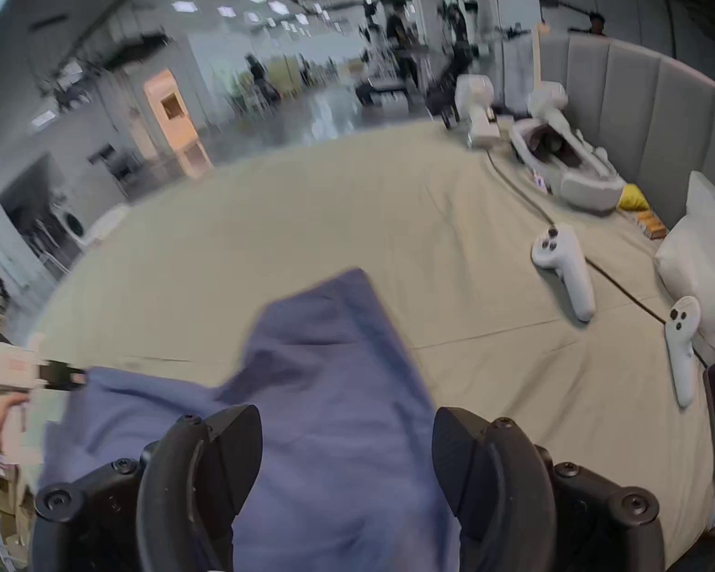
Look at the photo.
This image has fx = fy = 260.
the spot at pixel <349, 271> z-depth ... 320 mm
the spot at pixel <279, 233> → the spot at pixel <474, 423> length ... 395 mm
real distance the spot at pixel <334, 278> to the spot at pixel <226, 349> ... 157 mm
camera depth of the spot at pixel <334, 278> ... 317 mm
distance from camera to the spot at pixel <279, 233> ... 411 mm
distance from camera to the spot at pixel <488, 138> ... 498 mm
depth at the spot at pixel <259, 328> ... 286 mm
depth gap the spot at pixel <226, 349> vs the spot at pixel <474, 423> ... 191 mm
